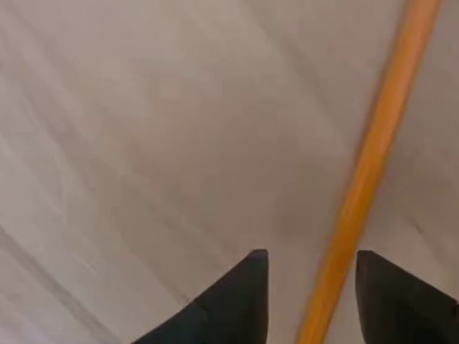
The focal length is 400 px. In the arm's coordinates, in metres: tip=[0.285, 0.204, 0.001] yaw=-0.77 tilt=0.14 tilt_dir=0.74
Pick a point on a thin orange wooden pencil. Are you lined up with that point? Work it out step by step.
Thin orange wooden pencil: at (372, 149)
Spot straight below the gripper: (310, 253)
Offset right in the picture ~ 0.017 m
Offset up in the picture ~ 0.030 m
Picture right, in the arm's axes = (cos(yaw), sin(yaw)) = (cos(-0.77), sin(-0.77)) = (0.718, -0.696)
Picture up, in the arm's axes = (-sin(yaw), cos(yaw)) = (0.696, 0.718)
Move = offset right * picture right + offset up * picture up = 0.017 * (0.718, -0.696) + 0.030 * (0.696, 0.718) = (0.033, 0.010) m
New position = tip + move = (0.285, 0.204) + (0.033, 0.010) = (0.318, 0.214) m
Distance to move = sqrt(0.033**2 + 0.010**2) = 0.034 m
Lined up (within 0.02 m)? 0.034 >= 0.02, so no
